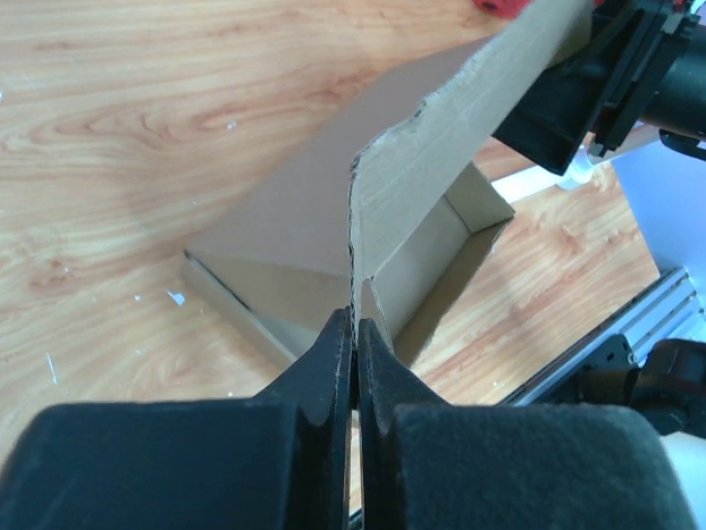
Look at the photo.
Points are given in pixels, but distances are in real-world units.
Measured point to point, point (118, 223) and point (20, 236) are 0.062 m apart.
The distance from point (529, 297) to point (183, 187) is 0.391 m.
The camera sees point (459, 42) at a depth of 0.549 m.
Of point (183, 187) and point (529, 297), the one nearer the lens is point (183, 187).
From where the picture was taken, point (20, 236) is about 0.309 m away.
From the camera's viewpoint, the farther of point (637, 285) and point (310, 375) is point (637, 285).
